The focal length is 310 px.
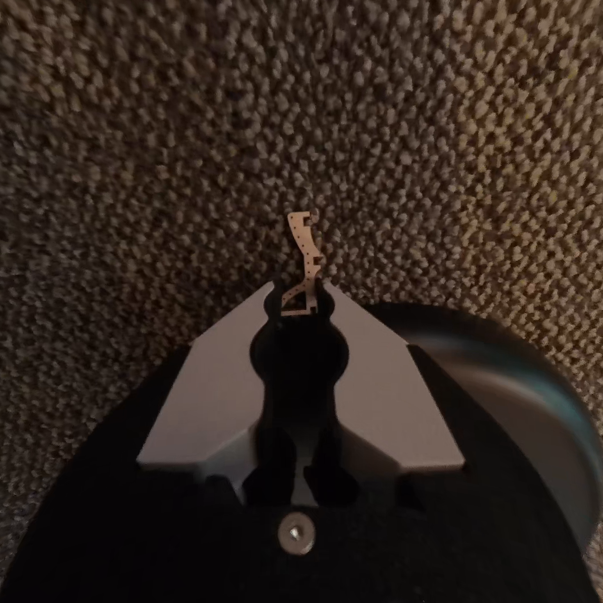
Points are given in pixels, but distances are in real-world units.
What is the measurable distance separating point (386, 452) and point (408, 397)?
18mm

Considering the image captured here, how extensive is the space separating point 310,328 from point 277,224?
0.05 meters

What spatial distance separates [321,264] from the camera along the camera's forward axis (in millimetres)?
152

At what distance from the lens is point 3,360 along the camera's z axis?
16.5 cm

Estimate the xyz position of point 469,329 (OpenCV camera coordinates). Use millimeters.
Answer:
(81, 14, 150)

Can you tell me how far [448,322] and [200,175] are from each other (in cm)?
13.2

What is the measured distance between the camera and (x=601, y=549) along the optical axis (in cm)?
21.3

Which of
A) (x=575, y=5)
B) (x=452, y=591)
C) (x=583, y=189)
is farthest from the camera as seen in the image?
(x=583, y=189)

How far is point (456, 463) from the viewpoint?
0.202 ft

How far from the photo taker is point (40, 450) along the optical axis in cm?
18.4

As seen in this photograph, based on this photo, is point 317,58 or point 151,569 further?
point 317,58

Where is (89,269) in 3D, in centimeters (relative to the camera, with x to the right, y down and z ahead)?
(-10.0, -1.5, 15.1)

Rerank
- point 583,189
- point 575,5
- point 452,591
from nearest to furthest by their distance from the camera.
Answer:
point 452,591
point 575,5
point 583,189

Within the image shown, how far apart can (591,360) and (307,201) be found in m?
0.17

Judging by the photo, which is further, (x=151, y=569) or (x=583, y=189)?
(x=583, y=189)

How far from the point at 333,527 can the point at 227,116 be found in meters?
0.14

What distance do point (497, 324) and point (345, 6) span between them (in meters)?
0.15

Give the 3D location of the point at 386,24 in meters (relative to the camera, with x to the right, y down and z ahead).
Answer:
(0.032, -0.103, 0.123)

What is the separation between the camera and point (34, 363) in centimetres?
16.6

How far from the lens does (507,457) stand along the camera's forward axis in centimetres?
6.3

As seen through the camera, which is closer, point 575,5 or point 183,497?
point 183,497

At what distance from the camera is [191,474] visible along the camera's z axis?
0.199 ft

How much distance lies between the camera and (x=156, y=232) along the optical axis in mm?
146
